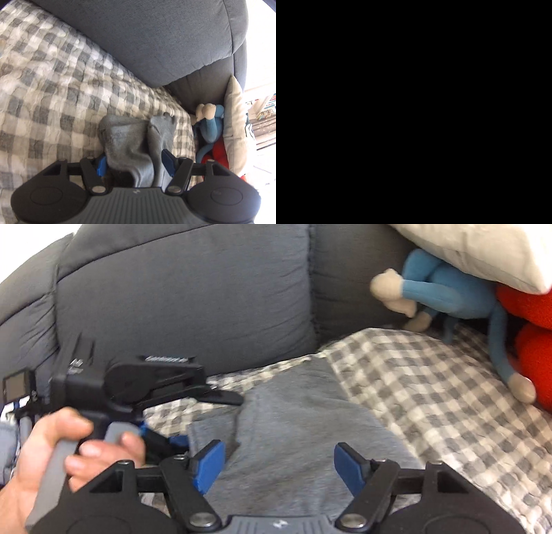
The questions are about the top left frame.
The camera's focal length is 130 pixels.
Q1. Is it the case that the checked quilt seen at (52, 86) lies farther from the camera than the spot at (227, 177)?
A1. yes

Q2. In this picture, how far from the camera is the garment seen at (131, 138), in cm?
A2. 15.2 cm

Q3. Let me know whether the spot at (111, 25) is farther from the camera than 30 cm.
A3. no

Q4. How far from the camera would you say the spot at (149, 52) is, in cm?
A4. 19.4 cm

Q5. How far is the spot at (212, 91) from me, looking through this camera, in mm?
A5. 394 mm

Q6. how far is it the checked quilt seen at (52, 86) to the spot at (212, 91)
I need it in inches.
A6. 18.3 in

